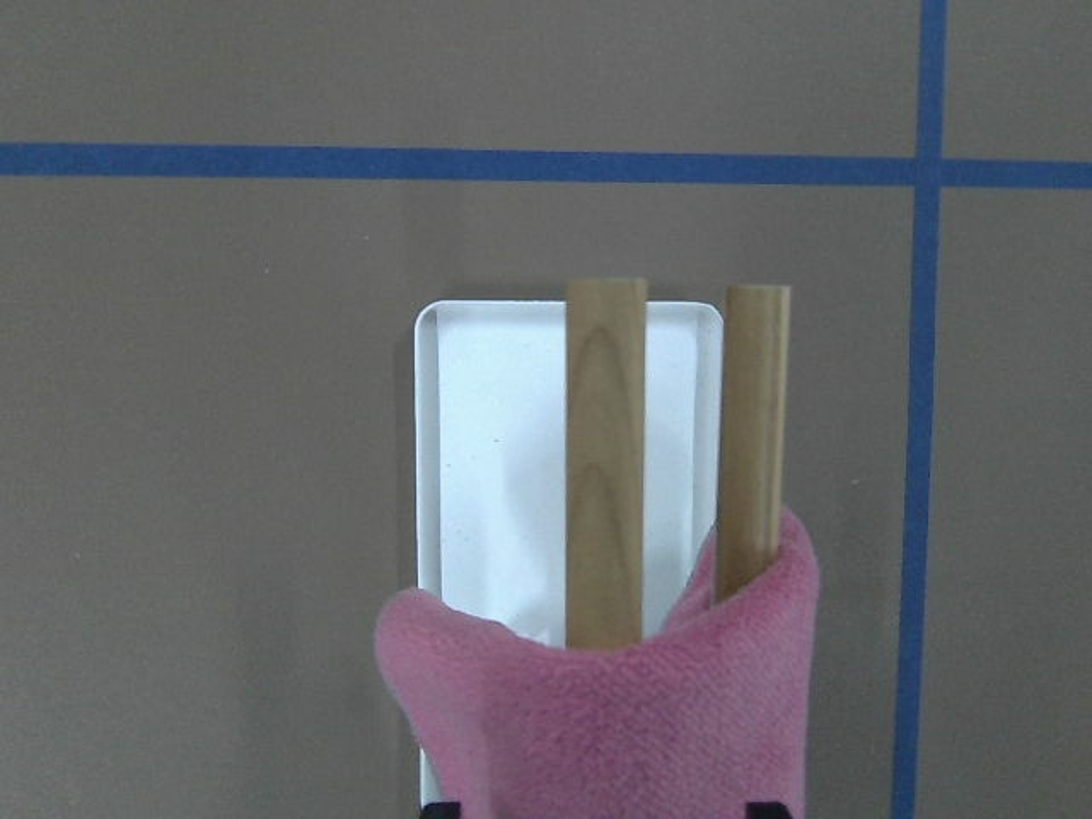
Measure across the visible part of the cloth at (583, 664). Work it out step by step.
True size ≈ 9.2 cm
Edge pixels: (381, 664), (809, 664)
Size in the image = 809 − 381 = 428 px
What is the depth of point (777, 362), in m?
0.178
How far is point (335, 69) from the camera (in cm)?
25.6
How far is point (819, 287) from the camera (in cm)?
28.7
